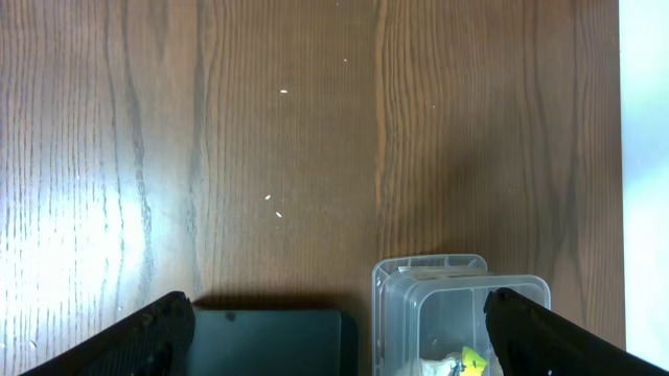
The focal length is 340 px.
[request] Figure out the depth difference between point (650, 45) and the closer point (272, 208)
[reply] I'd say 60 mm.
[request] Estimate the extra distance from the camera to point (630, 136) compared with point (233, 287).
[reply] Roughly 95 mm farther from the camera.
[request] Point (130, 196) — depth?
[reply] I'd say 333 mm.
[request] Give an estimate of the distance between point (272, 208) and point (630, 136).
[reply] Somewhere around 476 mm.
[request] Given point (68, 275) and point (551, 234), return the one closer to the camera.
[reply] Going with point (68, 275).
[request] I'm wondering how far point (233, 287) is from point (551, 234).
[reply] I get 398 mm.
